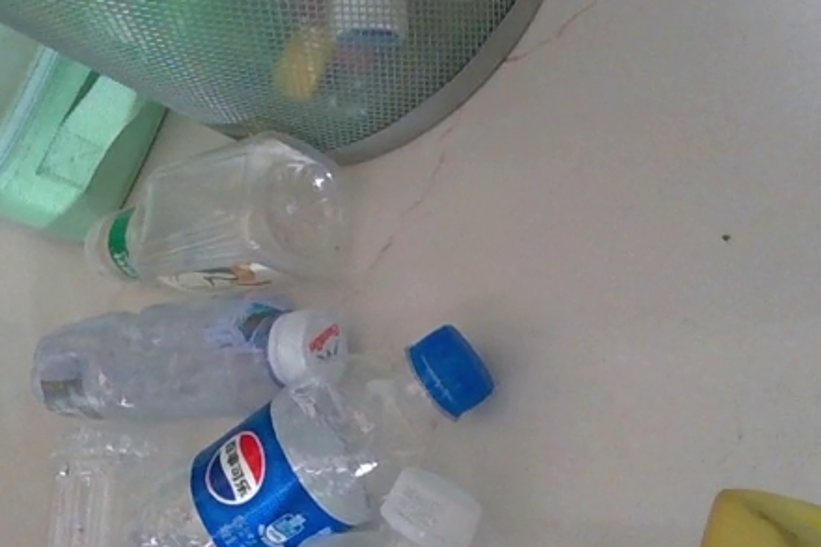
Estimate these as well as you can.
**For a 0.01 m opening, is the white cap at 430,508 narrow enough?**
no

**For a 0.0099 m opening, is the blue cap at 450,368 narrow enough?**
no

**What distance is the blue cap at 450,368 from the camera at?**
around 0.255 m

**Range to the white cap at 430,508?**
around 0.232 m

**distance the blue cap at 450,368 and the white cap at 430,508**
around 0.048 m

